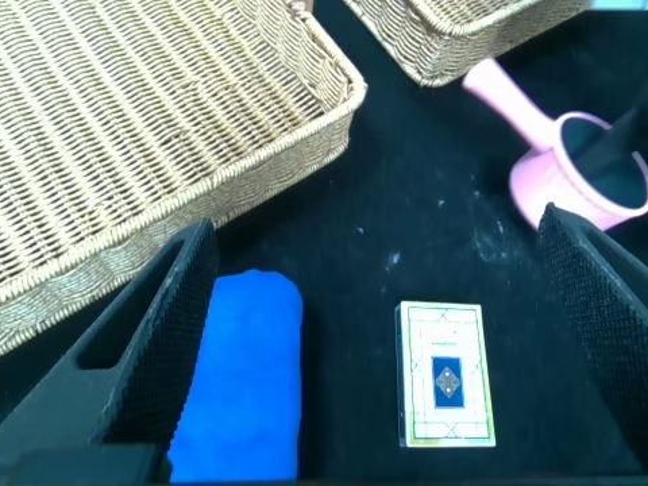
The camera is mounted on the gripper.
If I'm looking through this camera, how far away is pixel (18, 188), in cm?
Somewhere near 32.0 centimetres.
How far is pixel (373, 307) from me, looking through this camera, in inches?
Depth: 12.6 inches.
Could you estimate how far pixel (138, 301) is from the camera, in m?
The camera is 0.090 metres from pixel (138, 301).
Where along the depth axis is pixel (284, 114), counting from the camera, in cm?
About 37.2 centimetres.
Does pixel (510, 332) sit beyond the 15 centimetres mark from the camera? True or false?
True
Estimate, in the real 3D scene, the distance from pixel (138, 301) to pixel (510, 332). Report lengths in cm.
~30.2 centimetres
